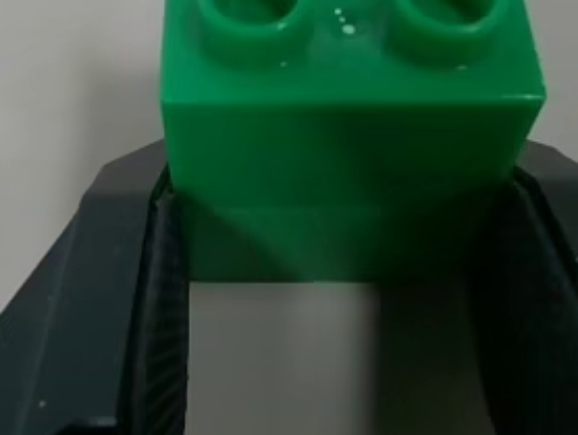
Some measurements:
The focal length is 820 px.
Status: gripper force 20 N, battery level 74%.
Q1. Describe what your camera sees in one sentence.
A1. A green toy block with round hollow studs sits between two black gripper fingers, above a plain greyish surface.

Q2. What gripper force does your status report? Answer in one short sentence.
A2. The gripper force is 20 N.

Q3. For this image, determine the depth of the point at x=310, y=275. (in cm)
A3. 9.4cm

Q4. Would the green cube at x=348, y=42 be more than 4cm from the camera in this shot? Answer yes or no.
A4. Yes

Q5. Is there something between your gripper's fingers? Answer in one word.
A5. Yes

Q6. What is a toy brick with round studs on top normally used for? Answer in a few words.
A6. Building things in play

